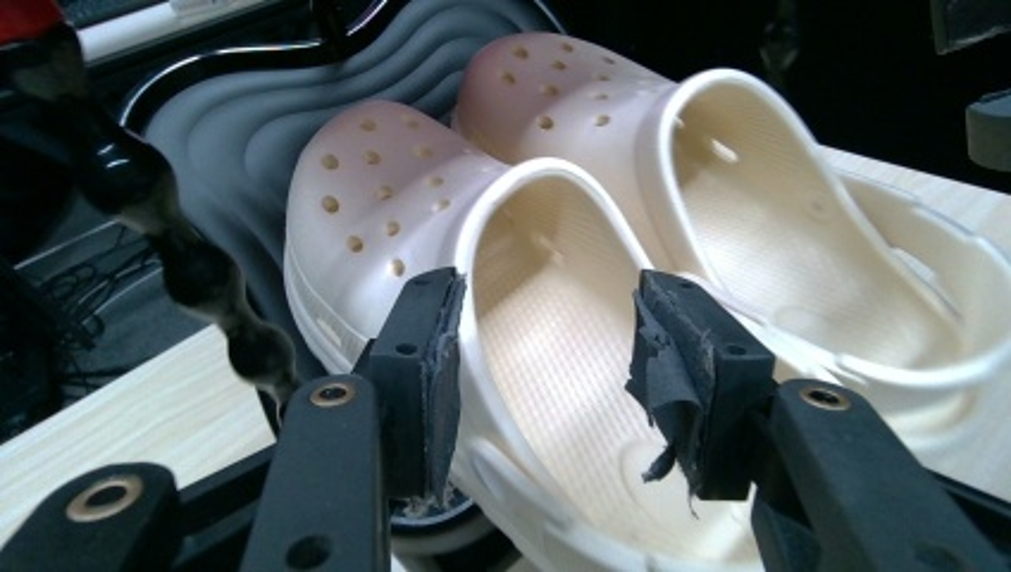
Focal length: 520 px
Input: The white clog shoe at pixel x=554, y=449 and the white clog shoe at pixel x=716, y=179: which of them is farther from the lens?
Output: the white clog shoe at pixel x=716, y=179
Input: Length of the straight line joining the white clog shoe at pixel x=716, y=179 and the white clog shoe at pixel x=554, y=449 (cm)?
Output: 15.0cm
